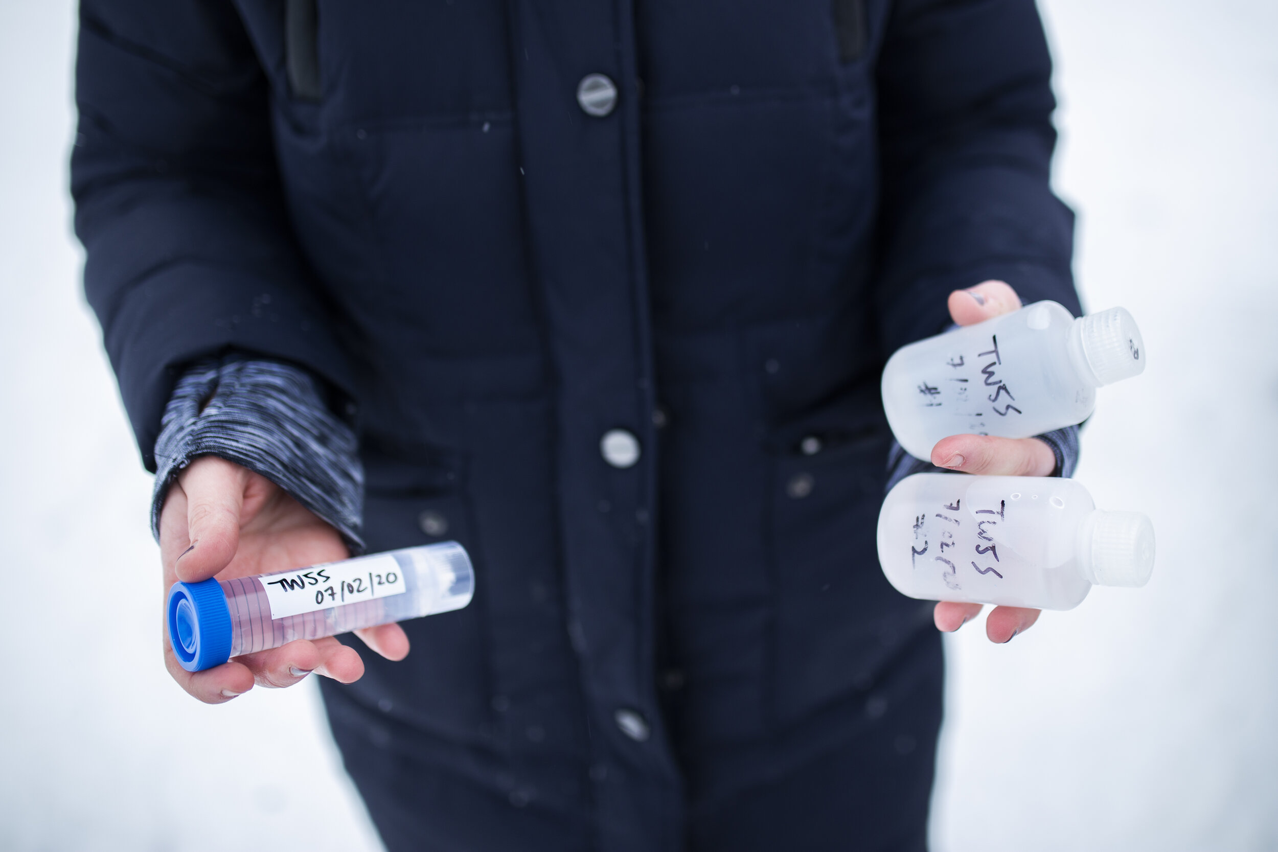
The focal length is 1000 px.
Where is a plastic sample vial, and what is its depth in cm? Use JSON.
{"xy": [313, 600], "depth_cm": 37.5}
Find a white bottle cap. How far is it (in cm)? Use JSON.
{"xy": [1117, 548], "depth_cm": 35.2}
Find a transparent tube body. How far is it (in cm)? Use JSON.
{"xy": [418, 598], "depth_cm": 42.0}
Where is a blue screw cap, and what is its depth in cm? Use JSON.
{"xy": [200, 625], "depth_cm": 33.1}
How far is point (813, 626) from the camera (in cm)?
53.3
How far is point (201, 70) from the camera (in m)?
0.465
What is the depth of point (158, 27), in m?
0.451
